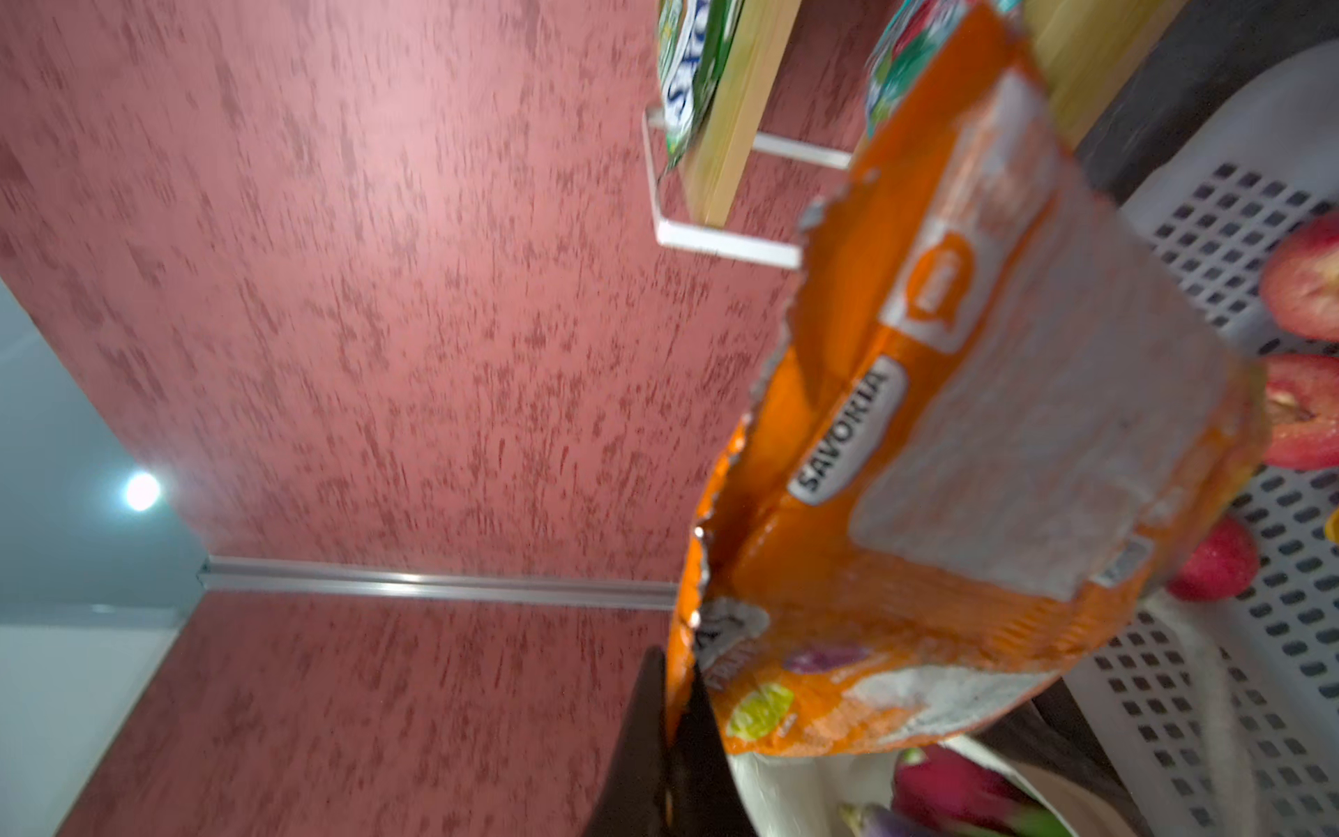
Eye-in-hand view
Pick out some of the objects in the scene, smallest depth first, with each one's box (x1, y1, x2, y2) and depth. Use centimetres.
- green snack bag: [658, 0, 743, 168], 26.1 cm
- green snack bag: [866, 0, 1022, 137], 30.6 cm
- red radish: [893, 746, 1019, 829], 35.2 cm

